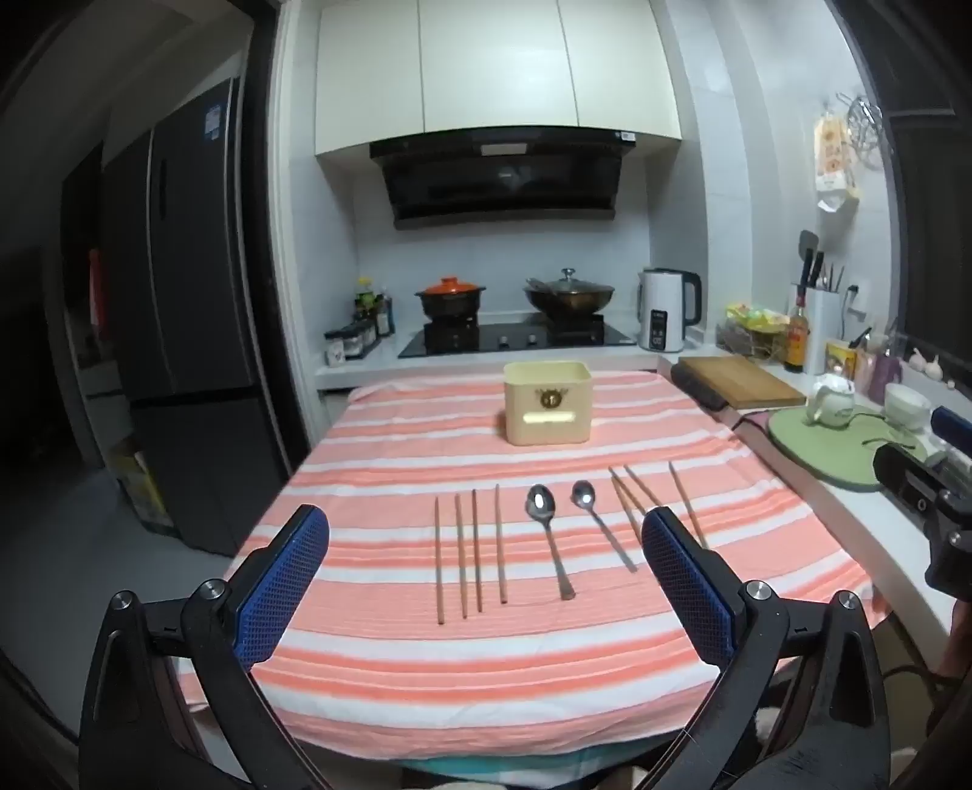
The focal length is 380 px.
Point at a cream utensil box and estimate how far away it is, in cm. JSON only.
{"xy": [548, 396], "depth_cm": 66.5}
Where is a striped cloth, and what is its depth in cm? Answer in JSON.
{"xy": [362, 676], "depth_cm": 28.2}
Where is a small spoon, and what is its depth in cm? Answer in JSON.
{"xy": [541, 505], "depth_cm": 51.3}
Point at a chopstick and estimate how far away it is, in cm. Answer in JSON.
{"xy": [680, 487], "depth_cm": 53.4}
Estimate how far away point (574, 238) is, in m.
1.44
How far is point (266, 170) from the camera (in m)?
0.76
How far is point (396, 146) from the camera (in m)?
0.99
